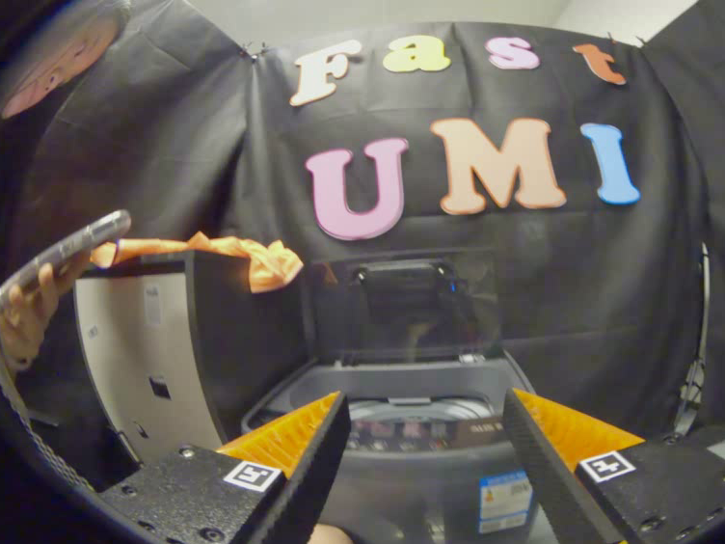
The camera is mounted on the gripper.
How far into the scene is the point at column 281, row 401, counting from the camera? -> Approximately 17.0in.
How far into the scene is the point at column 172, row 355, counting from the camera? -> Approximately 12.4in.
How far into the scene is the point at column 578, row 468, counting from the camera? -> Approximately 2.2in.
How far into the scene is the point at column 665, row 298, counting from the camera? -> Approximately 21.2in.
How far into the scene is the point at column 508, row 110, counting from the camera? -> Approximately 26.0in.
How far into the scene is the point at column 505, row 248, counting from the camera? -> Approximately 26.1in.
